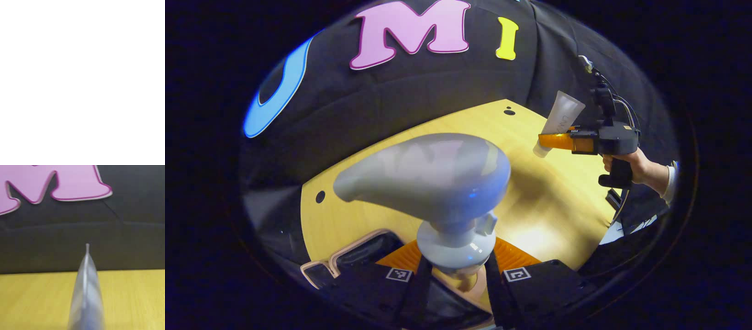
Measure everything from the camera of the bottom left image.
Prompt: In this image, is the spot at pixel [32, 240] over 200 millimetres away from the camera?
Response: yes

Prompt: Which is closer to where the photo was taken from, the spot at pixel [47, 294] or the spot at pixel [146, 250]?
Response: spot at pixel [47, 294]

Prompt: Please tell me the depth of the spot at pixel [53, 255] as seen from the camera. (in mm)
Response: 492

